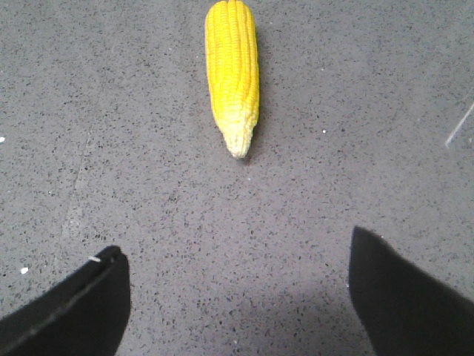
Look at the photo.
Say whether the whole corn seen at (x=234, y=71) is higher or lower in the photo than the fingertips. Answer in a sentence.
The whole corn seen at (x=234, y=71) is higher in the photo.
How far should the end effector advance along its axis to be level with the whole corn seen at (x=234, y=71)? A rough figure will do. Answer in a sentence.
Along the tool axis, the whole corn seen at (x=234, y=71) sits beyond the tool tip by 0.23 m.
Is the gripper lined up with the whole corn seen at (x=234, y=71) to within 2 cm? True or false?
false
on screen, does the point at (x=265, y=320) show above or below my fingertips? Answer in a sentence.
The point at (x=265, y=320) appears below the fingertips in the photo.
